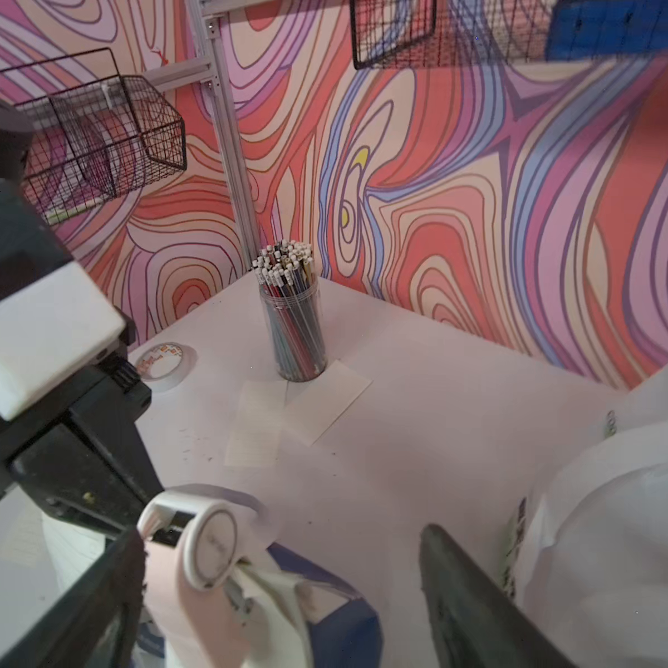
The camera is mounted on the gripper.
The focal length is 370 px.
Measured along the approach axis, the fingertips are short of the pen cup by 40 centimetres.
